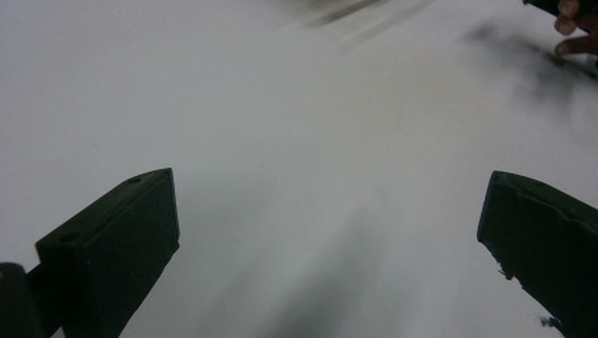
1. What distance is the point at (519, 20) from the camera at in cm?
41.5 cm.
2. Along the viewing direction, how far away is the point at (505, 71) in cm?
31.8 cm from the camera.
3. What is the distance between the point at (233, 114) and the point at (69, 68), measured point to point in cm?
It's about 10.2 cm.
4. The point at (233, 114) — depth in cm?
Estimated at 19.2 cm.
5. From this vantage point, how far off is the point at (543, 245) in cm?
Maybe 6.9 cm.
